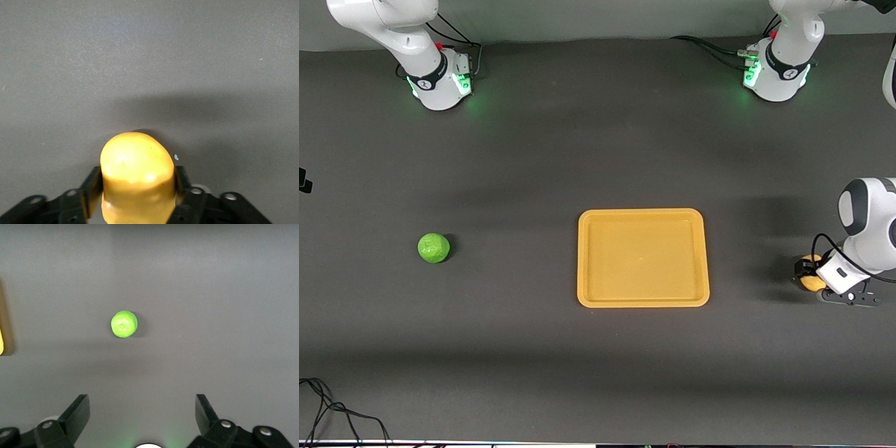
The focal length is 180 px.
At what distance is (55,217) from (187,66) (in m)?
0.15

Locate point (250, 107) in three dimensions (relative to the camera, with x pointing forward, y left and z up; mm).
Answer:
(173, -96, 6)

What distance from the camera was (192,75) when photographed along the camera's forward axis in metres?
0.17

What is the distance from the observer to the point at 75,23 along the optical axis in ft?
0.52

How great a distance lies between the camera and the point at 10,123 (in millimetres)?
174

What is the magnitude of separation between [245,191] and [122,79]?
170mm

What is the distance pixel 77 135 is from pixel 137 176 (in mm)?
80

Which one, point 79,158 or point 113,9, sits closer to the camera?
point 113,9

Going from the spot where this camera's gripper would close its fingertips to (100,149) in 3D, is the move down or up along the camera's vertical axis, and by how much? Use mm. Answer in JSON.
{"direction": "up", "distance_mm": 26}

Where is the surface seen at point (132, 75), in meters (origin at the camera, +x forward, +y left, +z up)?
(0.168, 0.017, 0.035)

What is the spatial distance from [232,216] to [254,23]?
158mm

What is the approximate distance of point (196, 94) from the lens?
0.17 m

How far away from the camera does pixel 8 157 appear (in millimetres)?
180

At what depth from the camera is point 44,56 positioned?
0.16 m

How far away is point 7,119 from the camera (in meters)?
0.17

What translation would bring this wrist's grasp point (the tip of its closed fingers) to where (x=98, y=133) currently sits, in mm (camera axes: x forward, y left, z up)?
(12, 41, 43)

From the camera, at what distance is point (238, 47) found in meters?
0.16

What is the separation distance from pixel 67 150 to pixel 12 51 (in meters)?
0.10

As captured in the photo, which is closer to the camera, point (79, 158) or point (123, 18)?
point (123, 18)

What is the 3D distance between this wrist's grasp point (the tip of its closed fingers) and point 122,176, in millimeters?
36

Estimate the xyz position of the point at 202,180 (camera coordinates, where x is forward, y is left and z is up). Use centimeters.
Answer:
(18.6, -5.4, -6.9)

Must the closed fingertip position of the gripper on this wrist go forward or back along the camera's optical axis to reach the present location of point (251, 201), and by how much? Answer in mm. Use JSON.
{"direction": "forward", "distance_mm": 27}

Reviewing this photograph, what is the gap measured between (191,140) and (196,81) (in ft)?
0.19

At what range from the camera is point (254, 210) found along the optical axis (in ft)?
0.31
